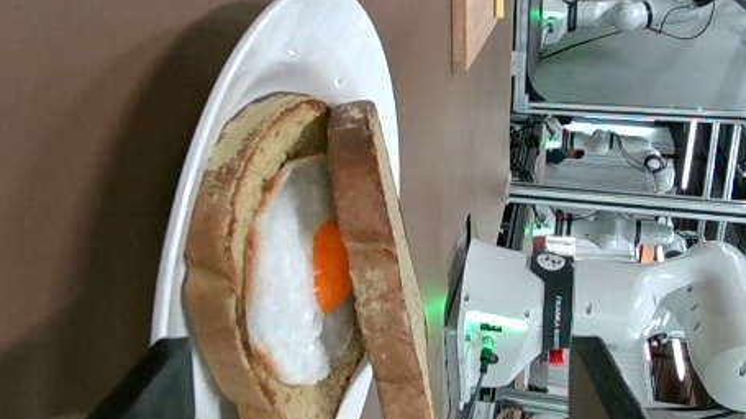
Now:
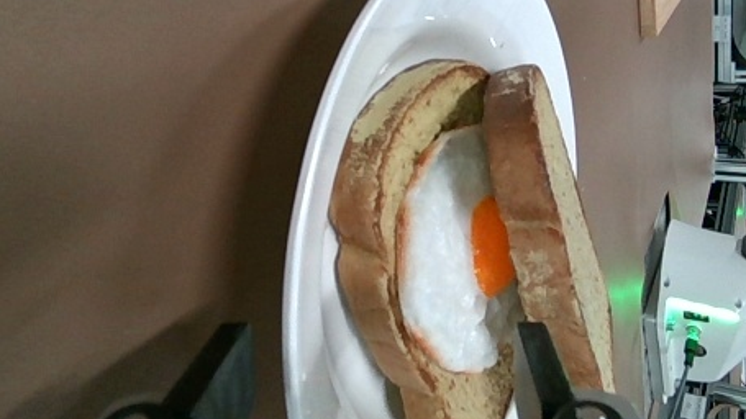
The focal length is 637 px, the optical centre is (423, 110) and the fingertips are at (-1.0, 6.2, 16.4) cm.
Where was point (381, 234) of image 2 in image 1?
[231, 258]
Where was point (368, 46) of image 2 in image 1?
[235, 87]
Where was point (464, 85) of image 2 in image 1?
[308, 118]
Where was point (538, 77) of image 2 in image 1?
[374, 113]
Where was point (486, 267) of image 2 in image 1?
[324, 286]
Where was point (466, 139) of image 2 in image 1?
[309, 168]
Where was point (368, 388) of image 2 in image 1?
[206, 408]
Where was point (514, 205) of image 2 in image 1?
[354, 229]
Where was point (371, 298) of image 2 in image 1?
[217, 319]
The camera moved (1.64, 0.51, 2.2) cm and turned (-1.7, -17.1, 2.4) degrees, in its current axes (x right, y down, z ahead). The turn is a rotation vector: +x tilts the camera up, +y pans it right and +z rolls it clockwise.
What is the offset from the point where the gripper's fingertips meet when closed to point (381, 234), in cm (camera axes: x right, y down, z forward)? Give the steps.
Match in image 1: (231, 258)
Lens distortion: small
Corrected for the turn = (231, 258) rotated by (1.7, 17.1, -2.4) degrees = (433, 236)
Shift in x = 433 − 381 = 52 px
Pixels from centre = 433 − 423 = 10 px
Depth = (focal length × move right − pixels from centre × move ahead) ÷ shift = (637 × 1.64 − 10 × 2.2) ÷ 52 = (1044.68 − 22) ÷ 52 = 1022.68 ÷ 52 = 19.7 cm
Right of the camera = (x − centre x) × depth ÷ focal length = (381 − 423) × 19.7 ÷ 637 = -1.3 cm
Down from the camera = (y − centre y) × depth ÷ focal length = (234 − 110) × 19.7 ÷ 637 = 3.8 cm
Offset = (right, down, depth) − fingertips = (-1.3, 3.8, 19.7) − (-1.0, 6.2, 16.4) = (-0.3, -2.4, 3.3) cm
Would closing now pinch that exact spot? no
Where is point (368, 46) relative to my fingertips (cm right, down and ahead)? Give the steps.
Match in image 1: (235, 87)
Lens distortion: small
Corrected for the turn = (235, 87) rotated by (1.7, 17.1, -2.4) degrees = (429, 73)
Shift in x = 429 − 368 = 61 px
Pixels from centre = 429 − 423 = 6 px
Depth = (focal length × move right − pixels from centre × move ahead) ÷ shift = (637 × 1.64 − 6 × 2.2) ÷ 61 = (1044.68 − 13.2) ÷ 61 = 1031.48 ÷ 61 = 16.9 cm
Right of the camera = (x − centre x) × depth ÷ focal length = (368 − 423) × 16.9 ÷ 637 = -1.5 cm
Down from the camera = (y − centre y) × depth ÷ focal length = (46 − 110) × 16.9 ÷ 637 = -1.7 cm
Offset = (right, down, depth) − fingertips = (-1.5, -1.7, 16.9) − (-1.0, 6.2, 16.4) = (-0.5, -7.9, 0.5) cm
Would closing now pinch that exact spot? no
